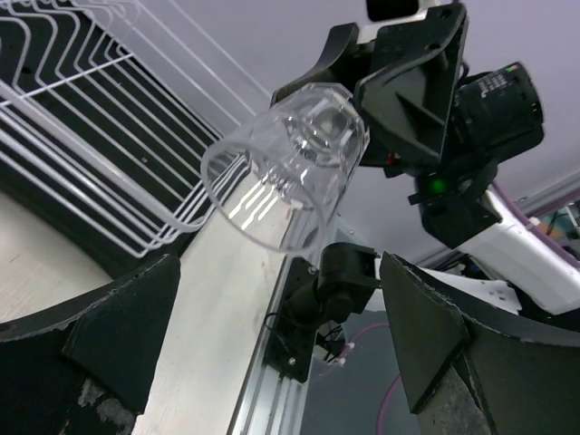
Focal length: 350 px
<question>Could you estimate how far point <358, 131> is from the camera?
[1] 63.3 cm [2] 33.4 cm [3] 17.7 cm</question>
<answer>[3] 17.7 cm</answer>
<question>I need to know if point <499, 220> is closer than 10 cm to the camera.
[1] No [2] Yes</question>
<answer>[1] No</answer>
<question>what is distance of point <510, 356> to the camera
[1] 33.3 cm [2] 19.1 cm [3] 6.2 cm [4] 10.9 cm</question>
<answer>[3] 6.2 cm</answer>
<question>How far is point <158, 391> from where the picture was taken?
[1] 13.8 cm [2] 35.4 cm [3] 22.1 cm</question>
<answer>[2] 35.4 cm</answer>
